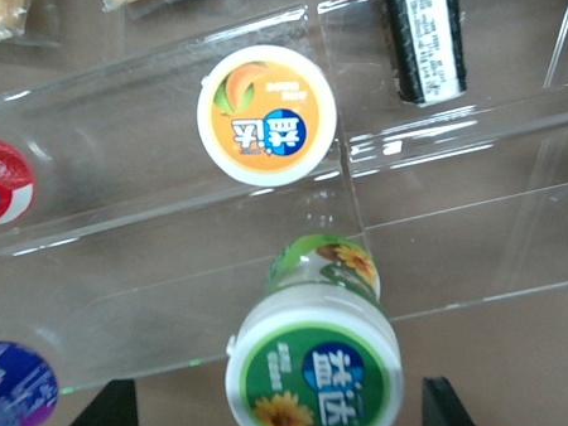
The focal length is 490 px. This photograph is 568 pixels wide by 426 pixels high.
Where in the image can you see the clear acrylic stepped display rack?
[448,230]

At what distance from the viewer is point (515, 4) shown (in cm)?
31.9

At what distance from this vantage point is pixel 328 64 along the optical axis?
0.34m

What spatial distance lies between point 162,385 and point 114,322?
0.20 metres

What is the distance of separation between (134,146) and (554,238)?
0.33 meters

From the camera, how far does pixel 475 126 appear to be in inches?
13.35

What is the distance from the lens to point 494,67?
1.085ft

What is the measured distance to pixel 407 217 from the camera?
363 millimetres

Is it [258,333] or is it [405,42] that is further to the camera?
[405,42]

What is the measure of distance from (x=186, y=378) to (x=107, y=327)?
0.19 m

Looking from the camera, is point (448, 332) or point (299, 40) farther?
point (448, 332)

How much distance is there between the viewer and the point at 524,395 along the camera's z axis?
0.39 m

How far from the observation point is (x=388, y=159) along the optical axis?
0.35 m

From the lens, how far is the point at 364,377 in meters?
0.14

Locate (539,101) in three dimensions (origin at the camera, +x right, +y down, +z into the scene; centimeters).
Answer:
(18.1, -7.9, 33.2)

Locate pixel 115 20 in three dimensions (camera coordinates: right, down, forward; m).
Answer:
(-0.119, -0.137, 0.352)

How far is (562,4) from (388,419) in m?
0.31

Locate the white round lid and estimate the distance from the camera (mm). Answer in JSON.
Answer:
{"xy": [312, 378], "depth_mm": 144}

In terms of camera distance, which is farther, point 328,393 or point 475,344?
point 475,344
